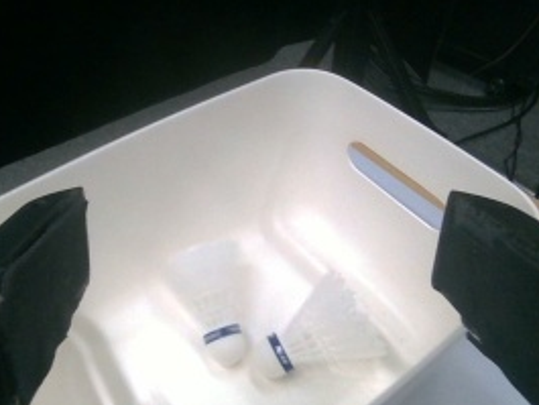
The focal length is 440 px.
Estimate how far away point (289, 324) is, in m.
0.328
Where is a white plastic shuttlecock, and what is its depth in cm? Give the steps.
Location: (330, 336)
Edges: (260, 373), (362, 310)
Apparent size = √((362 − 260)² + (373 − 310)²) = 120 px
Physical size ≈ 8.8 cm
Distance from the camera = focal length × physical size / apparent size = 440 × 8.8 / 120 = 32.3 cm
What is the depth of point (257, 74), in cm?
154.0
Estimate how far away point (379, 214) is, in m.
0.308
